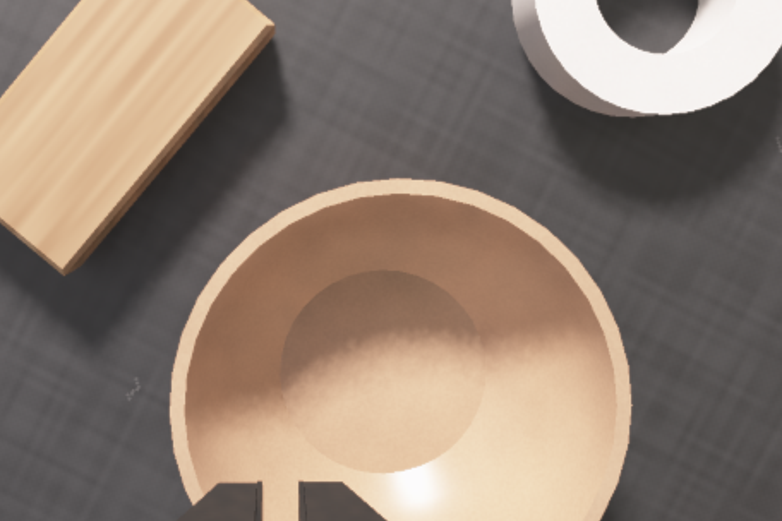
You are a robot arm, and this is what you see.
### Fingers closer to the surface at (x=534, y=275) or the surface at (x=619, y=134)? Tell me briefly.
It would be the surface at (x=534, y=275).

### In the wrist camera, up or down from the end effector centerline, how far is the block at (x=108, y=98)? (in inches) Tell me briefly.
Roughly 2.5 inches up.

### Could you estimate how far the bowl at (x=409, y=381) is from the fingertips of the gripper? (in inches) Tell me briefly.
About 3.4 inches from the bowl at (x=409, y=381).

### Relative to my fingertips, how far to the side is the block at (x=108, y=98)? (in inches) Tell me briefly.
1.5 inches to the left or so.

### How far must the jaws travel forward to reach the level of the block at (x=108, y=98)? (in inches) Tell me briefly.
Still 2.6 inches.

